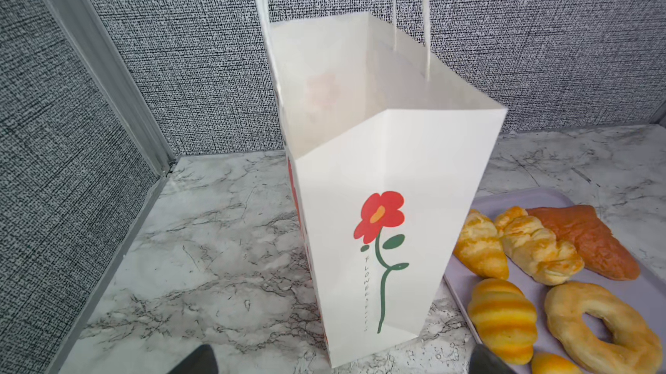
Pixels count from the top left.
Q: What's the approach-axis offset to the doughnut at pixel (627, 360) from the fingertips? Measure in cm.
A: approximately 11 cm
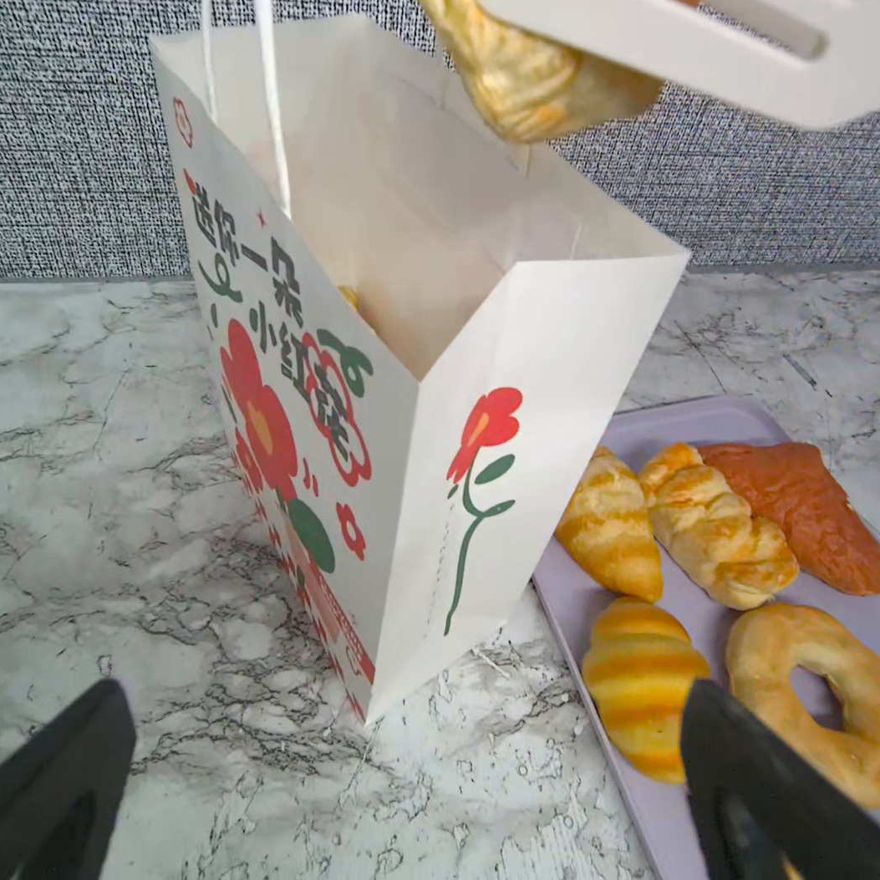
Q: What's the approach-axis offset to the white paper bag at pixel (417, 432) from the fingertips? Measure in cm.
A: approximately 8 cm
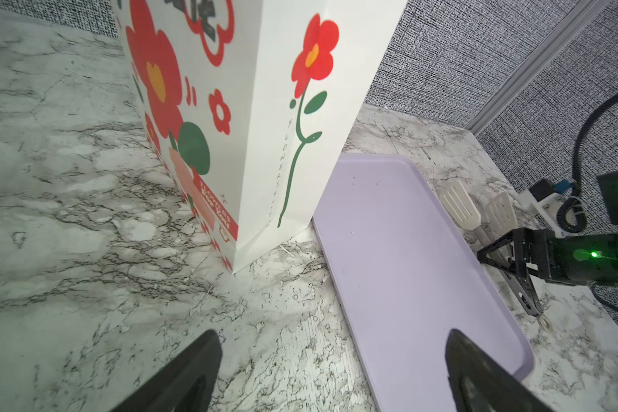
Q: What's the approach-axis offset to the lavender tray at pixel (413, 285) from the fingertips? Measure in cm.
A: approximately 18 cm
